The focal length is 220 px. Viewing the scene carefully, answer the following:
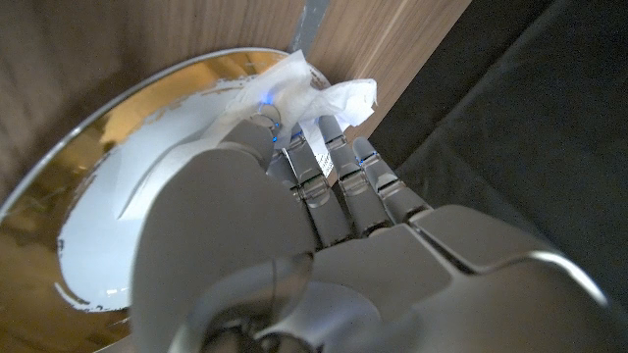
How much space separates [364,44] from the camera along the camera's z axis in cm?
14.4

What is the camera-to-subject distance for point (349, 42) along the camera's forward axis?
0.436 feet

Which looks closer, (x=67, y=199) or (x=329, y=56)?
(x=67, y=199)

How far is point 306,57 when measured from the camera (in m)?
0.12

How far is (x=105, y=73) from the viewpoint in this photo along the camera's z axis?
0.07 meters

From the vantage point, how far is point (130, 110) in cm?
7.7

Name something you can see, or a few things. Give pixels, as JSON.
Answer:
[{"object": "crumpled white cloth", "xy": [313, 90]}]

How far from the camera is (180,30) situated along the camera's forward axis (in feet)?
0.23

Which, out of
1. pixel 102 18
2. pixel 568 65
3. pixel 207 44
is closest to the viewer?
pixel 102 18

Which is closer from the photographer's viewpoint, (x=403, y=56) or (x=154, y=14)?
(x=154, y=14)

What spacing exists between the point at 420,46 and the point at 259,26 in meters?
0.18

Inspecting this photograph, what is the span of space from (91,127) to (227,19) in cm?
5.7

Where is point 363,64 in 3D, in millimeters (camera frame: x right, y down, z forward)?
(40, -79, 159)

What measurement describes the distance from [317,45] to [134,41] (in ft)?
0.27

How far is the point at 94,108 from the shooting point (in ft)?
0.23

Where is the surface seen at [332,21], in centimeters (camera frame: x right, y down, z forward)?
(1.2, -7.6, 11.2)

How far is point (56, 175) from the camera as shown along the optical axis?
0.07 meters

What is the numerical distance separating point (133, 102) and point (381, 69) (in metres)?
0.17
